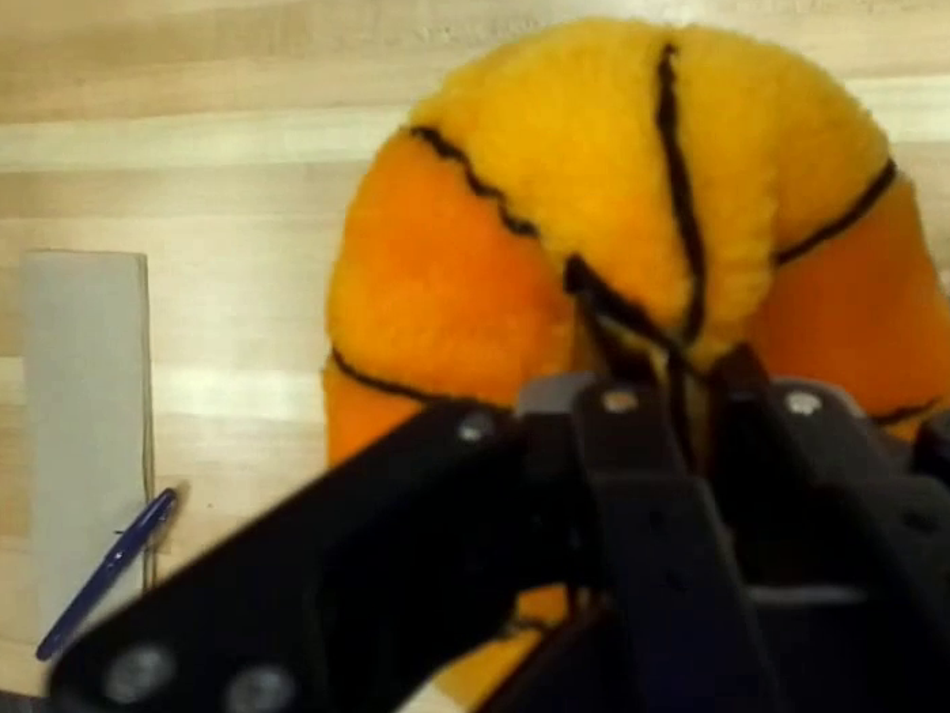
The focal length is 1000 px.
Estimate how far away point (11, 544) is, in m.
0.569
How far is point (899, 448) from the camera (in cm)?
12.5
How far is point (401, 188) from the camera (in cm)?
17.6
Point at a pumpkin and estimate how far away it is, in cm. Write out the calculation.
Location: (449, 270)
Opposite edges: (340, 245), (924, 234)
Apparent size = √((924 - 340)² + (245 - 234)²) = 584 px
Physical size ≈ 10.4 cm
Distance = focal length · physical size / apparent size = 1000 · 10.4 / 584 = 17.8 cm
